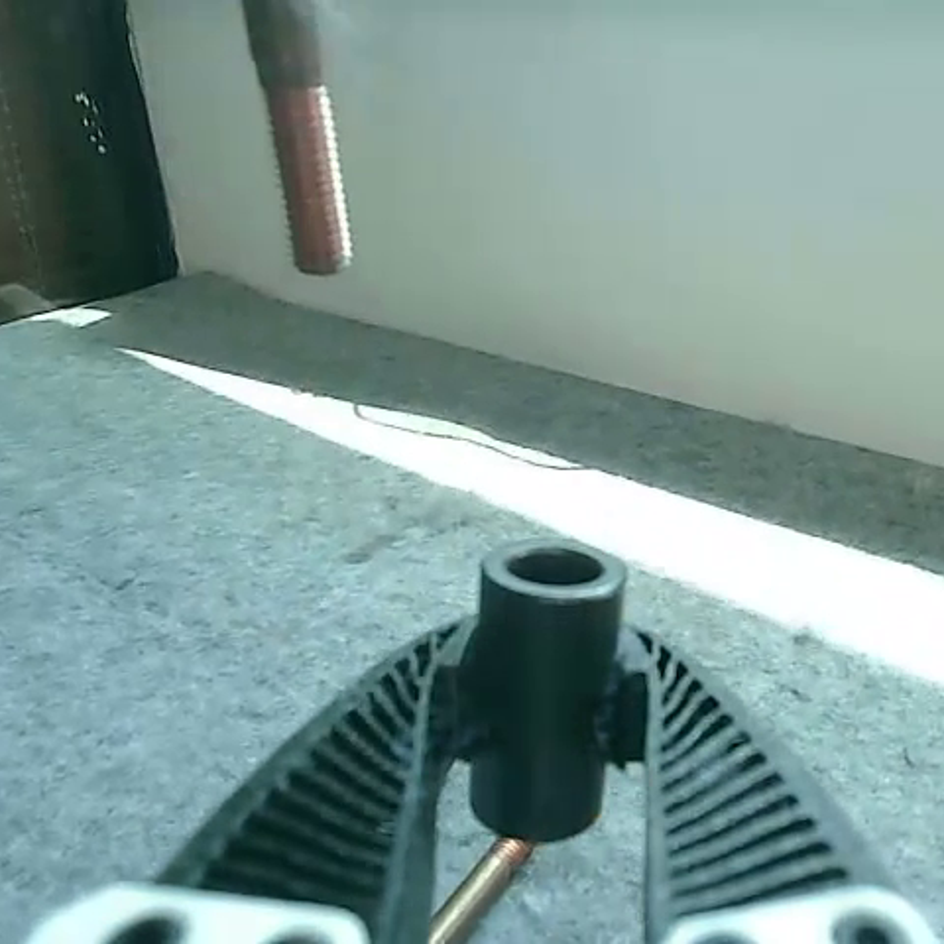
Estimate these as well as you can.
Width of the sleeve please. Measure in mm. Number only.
19

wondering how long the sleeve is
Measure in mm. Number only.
40

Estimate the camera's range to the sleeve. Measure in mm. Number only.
109

